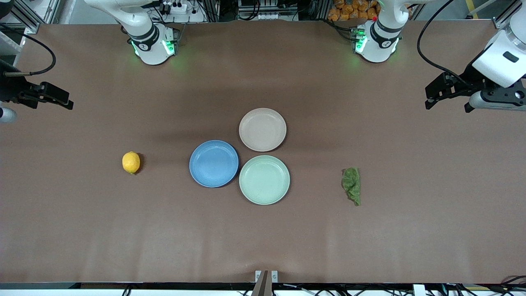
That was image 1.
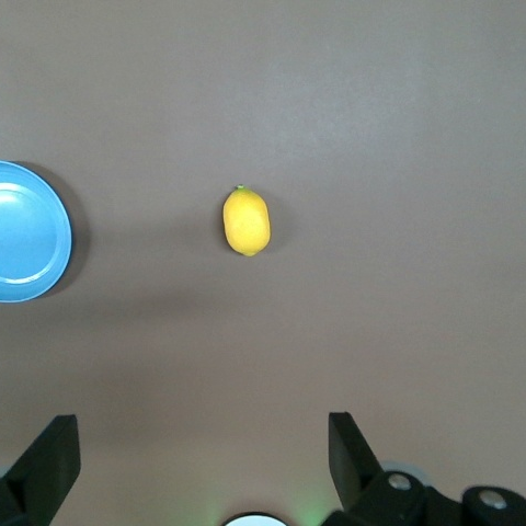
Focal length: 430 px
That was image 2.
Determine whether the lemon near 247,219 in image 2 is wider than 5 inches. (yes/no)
no
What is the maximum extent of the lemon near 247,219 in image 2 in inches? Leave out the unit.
3
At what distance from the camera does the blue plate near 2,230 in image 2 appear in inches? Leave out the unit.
23
